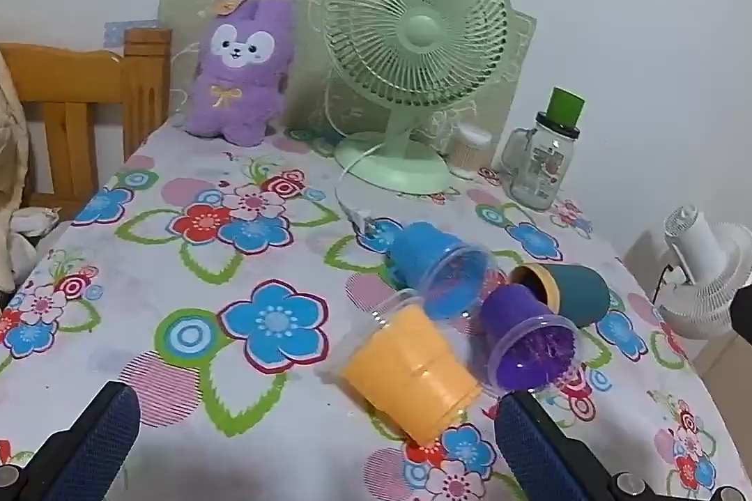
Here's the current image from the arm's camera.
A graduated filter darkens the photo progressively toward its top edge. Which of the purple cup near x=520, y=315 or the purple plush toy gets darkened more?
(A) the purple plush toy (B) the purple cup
(A) the purple plush toy
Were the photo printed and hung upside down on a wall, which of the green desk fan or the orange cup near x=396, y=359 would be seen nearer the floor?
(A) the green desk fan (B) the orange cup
(A) the green desk fan
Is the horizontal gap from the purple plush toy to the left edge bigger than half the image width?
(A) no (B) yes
(A) no
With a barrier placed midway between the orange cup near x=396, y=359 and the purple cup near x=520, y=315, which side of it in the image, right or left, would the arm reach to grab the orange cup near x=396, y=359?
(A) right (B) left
(B) left
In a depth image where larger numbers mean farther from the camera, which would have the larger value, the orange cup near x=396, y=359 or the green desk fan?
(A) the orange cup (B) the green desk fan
(B) the green desk fan
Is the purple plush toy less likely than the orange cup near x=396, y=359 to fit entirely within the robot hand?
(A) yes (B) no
(A) yes
